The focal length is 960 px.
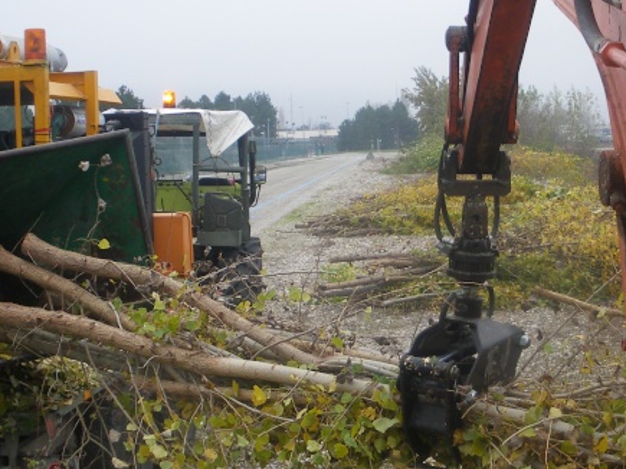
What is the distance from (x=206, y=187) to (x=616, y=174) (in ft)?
32.1

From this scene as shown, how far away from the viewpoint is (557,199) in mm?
15125

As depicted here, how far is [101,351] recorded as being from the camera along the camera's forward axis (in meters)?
4.54

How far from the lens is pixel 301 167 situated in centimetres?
6893

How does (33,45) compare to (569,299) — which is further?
(33,45)

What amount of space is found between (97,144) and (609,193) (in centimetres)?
393

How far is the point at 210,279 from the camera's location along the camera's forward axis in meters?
5.40

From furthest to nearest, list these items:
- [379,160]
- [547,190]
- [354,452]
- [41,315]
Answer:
[379,160] > [547,190] > [41,315] > [354,452]

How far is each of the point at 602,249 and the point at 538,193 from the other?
20.7 feet

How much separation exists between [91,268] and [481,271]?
81.1 inches

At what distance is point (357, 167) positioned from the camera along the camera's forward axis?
6041 cm

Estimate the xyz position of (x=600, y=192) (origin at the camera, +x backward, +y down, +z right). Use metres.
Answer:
(-2.24, -0.10, 0.69)

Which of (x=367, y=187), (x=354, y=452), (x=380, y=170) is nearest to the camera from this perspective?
(x=354, y=452)

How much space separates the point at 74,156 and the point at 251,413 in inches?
86.6

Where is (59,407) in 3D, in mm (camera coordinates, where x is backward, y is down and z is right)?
(-5175, 916, -1332)

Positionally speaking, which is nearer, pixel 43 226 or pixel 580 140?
pixel 43 226

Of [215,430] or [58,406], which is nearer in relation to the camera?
[215,430]

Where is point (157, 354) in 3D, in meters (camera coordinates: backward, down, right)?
(-4.25, 0.53, -0.68)

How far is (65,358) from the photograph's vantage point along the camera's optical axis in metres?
4.74

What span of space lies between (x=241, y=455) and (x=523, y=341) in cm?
128

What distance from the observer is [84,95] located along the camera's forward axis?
25.7ft

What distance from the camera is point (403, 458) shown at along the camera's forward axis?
3.64 m

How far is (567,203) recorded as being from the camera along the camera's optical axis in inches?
540
